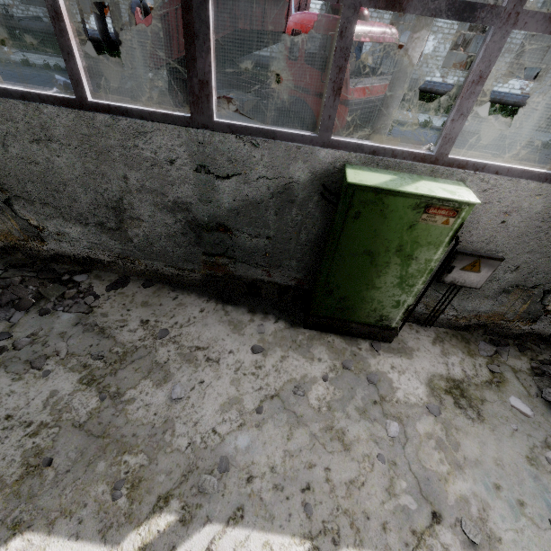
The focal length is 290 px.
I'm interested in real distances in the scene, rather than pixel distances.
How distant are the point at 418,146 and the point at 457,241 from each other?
11.4 m

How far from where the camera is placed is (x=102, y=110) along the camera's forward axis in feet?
10.7

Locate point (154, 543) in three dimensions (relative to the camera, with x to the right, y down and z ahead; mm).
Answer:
(-1113, 2459, 2654)

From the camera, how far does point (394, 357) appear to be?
4.38 m

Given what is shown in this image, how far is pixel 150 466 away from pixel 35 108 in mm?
4199

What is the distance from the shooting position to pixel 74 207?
4190 millimetres

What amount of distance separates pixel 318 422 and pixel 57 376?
3.35 m

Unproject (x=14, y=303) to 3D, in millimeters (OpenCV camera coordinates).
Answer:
(-3874, 413, 4310)

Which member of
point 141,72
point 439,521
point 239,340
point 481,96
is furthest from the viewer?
point 481,96

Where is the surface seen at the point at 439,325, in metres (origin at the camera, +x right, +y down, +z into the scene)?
(2.79, 0.86, 4.88)

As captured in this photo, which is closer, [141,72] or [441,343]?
[441,343]

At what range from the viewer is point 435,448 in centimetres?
350

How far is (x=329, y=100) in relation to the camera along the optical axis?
115 inches

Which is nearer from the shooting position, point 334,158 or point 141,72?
point 334,158

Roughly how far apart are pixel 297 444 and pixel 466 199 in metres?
3.25

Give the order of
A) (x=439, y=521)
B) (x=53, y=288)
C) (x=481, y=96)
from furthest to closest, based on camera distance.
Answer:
(x=481, y=96) > (x=53, y=288) > (x=439, y=521)

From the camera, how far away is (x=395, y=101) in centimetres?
742

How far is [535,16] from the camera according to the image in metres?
2.33

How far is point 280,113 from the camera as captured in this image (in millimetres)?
8701

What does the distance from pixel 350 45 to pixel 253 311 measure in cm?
359

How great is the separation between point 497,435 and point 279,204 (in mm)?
4087

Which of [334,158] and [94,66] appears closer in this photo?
[334,158]

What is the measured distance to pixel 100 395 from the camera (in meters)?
3.53
